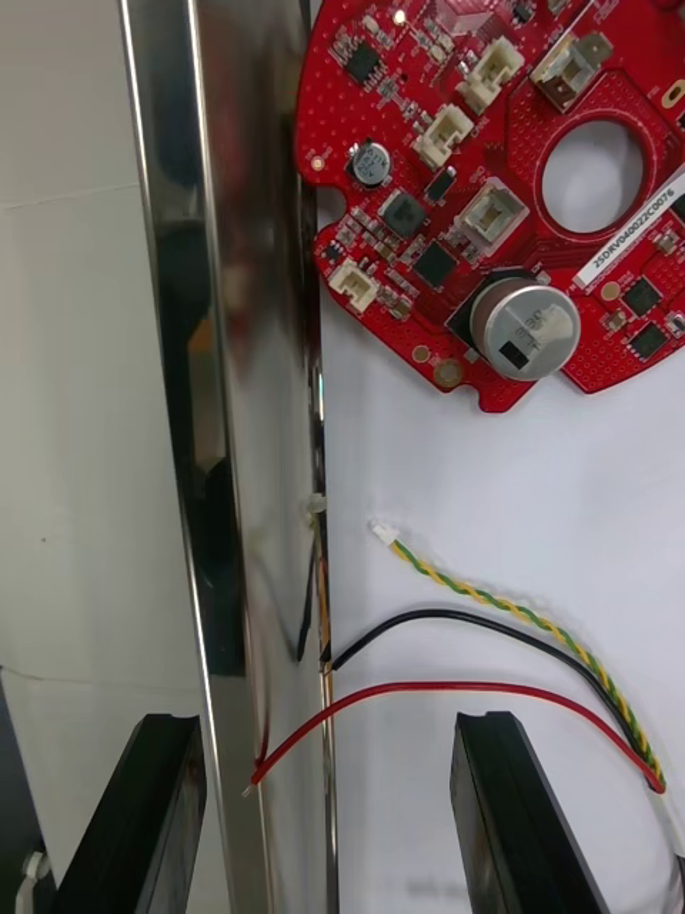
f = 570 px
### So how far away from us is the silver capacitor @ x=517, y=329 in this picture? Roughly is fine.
4 in

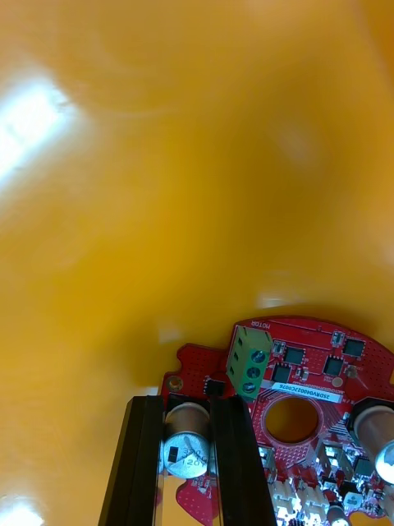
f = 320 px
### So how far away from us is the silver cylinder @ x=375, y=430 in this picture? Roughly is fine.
4 in

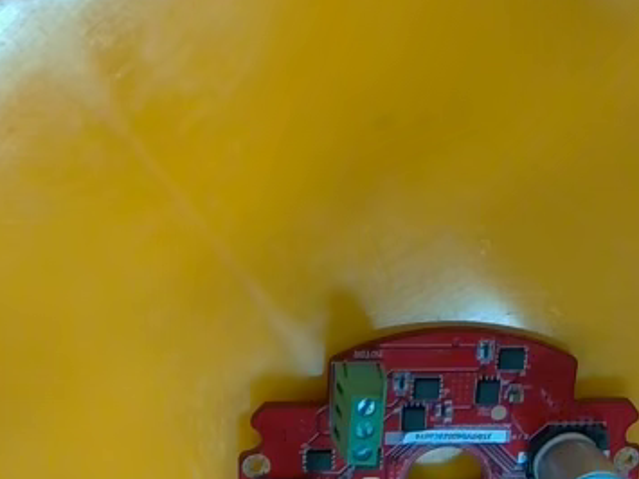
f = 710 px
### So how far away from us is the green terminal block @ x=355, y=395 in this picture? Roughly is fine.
6 in

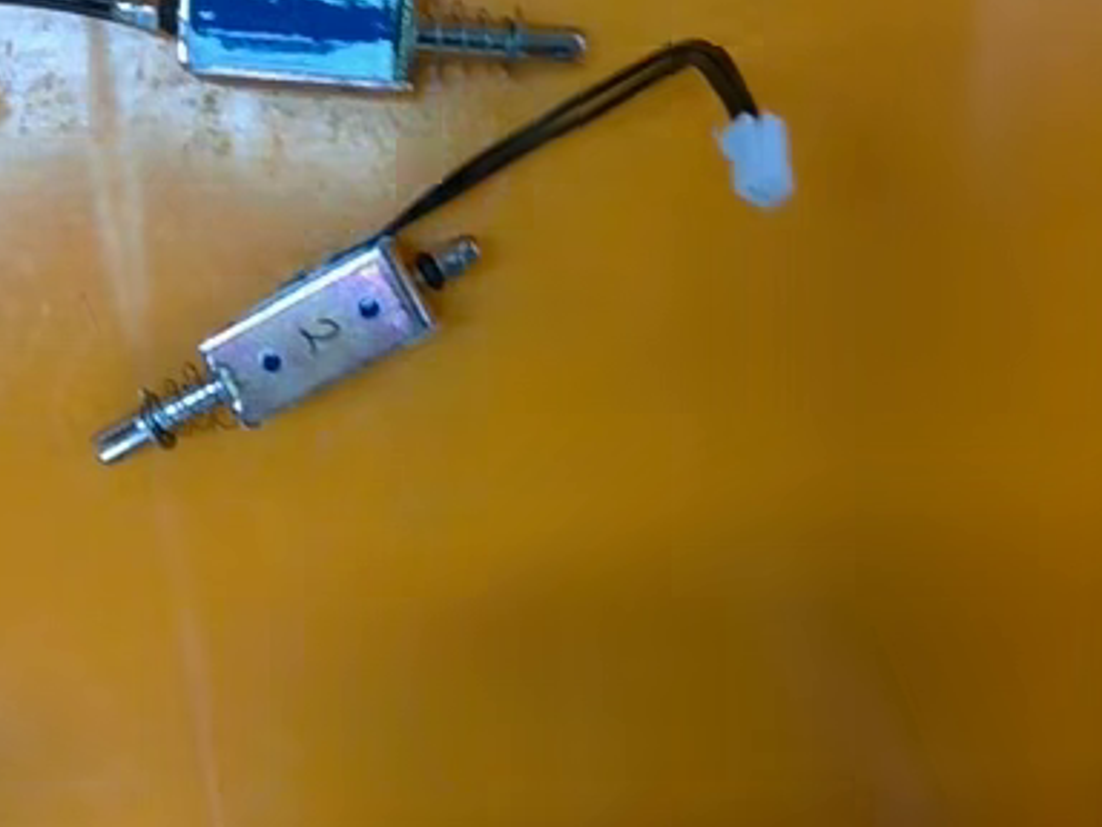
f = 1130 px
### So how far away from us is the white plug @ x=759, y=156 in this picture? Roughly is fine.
6 in

